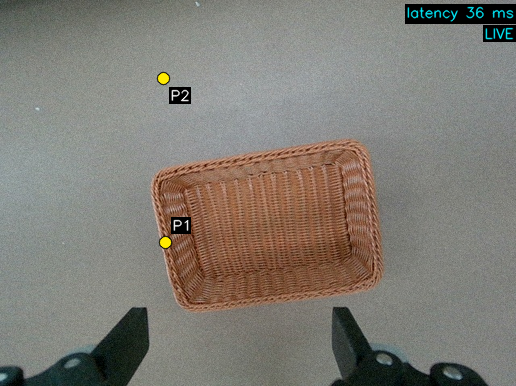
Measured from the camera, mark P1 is 50 centimetres away.
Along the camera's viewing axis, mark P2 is 52 centimetres out.
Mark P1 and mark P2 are 27 centimetres apart.
